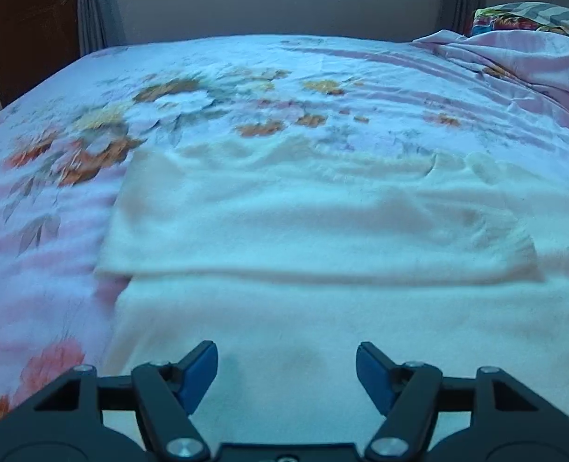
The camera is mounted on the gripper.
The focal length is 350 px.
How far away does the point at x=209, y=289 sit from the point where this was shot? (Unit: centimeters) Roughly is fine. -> 21
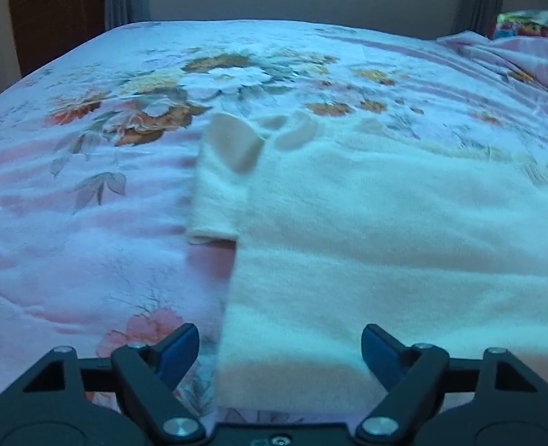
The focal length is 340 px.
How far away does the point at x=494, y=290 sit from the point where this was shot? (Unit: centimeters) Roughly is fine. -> 19
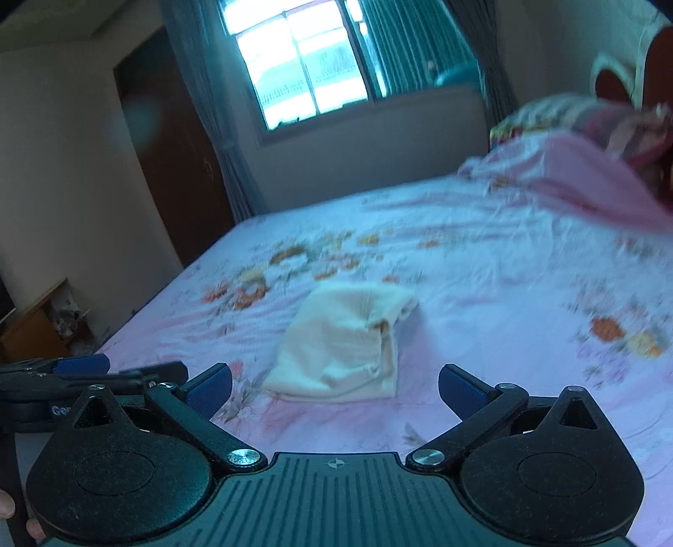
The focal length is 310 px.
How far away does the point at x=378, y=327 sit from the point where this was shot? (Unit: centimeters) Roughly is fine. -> 46
